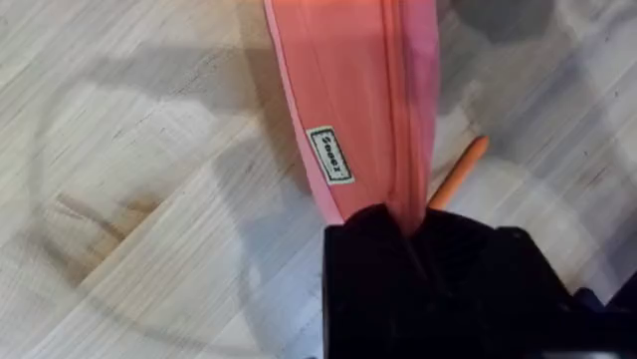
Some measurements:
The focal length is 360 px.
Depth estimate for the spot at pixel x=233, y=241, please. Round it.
25 centimetres

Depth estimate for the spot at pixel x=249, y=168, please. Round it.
24 centimetres

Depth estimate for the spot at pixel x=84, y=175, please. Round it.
22 centimetres

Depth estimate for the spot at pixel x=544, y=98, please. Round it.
29 centimetres

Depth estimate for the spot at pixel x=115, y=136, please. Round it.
22 centimetres

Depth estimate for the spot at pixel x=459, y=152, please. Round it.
28 centimetres

